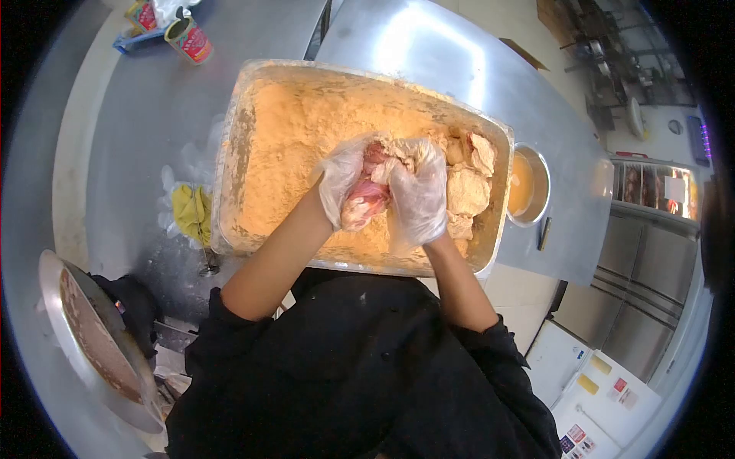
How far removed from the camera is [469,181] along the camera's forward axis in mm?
412

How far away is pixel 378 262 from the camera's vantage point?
39.4cm

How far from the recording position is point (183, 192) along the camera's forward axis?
40.2cm

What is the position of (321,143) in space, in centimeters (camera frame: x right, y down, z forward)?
(-7.6, -17.6, 43.4)

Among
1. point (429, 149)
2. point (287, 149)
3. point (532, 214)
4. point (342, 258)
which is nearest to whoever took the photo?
point (429, 149)

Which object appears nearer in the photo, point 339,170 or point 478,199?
point 339,170

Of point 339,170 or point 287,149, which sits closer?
point 339,170

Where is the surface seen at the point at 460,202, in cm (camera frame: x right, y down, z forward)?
(19.8, -6.1, 43.0)

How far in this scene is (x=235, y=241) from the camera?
13.36 inches

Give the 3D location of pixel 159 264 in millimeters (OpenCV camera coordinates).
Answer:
(-525, 81, 448)

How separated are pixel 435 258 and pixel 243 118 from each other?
0.372 meters

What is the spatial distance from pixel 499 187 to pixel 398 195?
1.009 feet

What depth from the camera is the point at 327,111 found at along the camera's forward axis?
16.58 inches

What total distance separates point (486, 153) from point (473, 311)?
0.967 ft

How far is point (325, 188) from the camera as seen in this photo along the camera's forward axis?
0.240 meters

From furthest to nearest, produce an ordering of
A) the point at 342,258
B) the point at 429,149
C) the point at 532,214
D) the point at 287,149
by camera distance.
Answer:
the point at 532,214
the point at 287,149
the point at 342,258
the point at 429,149

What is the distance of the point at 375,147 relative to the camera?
0.251 m

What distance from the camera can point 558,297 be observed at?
6.536ft

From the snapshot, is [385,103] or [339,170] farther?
[385,103]

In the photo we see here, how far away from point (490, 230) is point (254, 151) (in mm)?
504

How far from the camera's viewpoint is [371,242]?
46.1cm

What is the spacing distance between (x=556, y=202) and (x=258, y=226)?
89.8 centimetres

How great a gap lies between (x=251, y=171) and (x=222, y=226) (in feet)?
0.460
